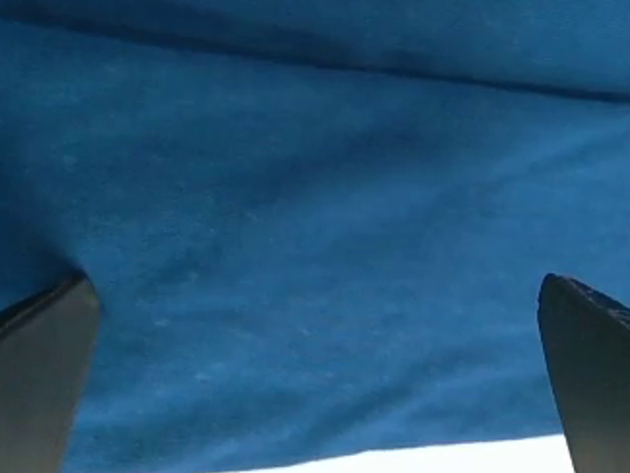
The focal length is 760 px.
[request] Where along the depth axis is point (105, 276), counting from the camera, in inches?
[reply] approximately 5.8 inches
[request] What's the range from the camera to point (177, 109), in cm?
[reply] approximately 13.1 centimeters
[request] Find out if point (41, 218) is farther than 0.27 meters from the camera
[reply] nope
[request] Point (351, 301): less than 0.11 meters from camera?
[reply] nope
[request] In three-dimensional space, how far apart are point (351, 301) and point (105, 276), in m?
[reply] approximately 0.055 meters
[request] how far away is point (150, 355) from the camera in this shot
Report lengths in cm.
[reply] approximately 16.4 centimeters
